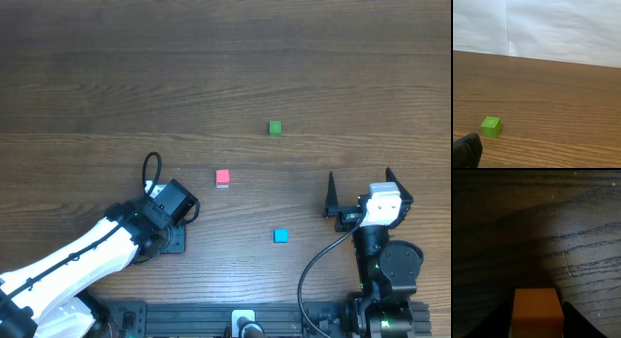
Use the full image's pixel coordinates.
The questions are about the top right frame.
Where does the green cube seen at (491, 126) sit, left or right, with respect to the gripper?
Confirmed: left.

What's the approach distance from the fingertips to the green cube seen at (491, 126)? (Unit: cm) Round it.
14 cm or so.

